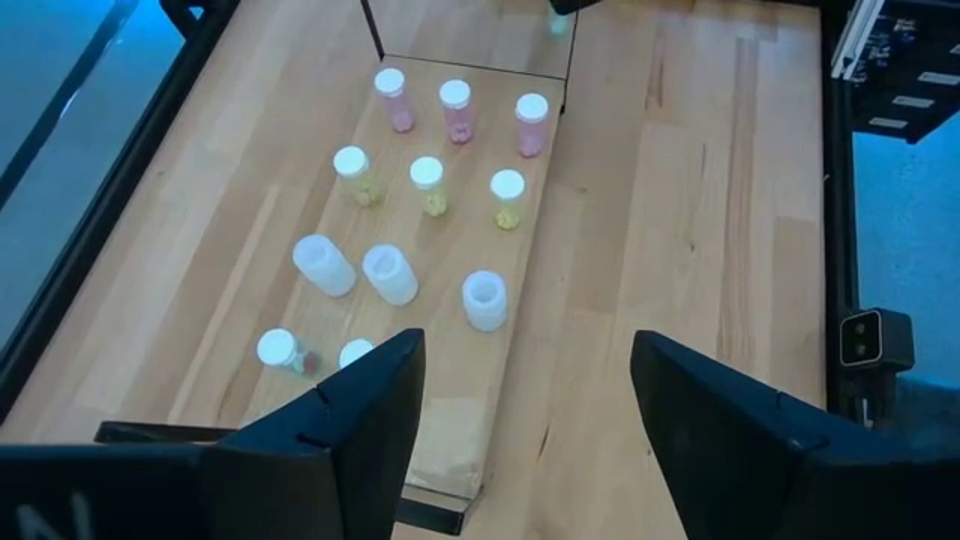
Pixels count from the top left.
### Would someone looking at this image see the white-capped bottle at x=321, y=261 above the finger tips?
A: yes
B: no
A

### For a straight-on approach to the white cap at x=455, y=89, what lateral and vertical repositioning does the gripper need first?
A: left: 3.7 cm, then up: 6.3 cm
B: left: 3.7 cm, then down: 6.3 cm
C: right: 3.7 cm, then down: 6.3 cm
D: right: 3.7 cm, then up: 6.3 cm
A

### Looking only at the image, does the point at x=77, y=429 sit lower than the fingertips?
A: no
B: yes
B

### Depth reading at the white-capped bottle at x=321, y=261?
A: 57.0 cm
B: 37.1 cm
B

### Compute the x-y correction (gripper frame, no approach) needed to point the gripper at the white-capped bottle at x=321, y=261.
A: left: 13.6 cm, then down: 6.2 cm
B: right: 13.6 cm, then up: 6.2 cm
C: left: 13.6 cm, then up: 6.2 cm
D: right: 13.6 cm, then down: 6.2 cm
A

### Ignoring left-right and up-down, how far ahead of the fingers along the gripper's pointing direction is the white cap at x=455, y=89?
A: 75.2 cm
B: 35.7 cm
B

